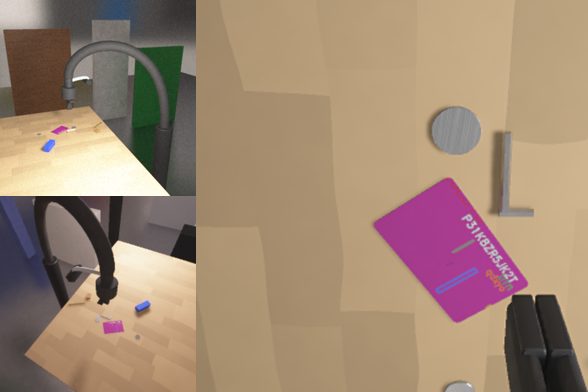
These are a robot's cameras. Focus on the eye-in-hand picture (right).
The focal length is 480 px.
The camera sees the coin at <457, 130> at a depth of 0.25 m.
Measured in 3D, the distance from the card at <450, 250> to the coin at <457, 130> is 0.07 m.
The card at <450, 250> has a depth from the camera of 0.28 m.
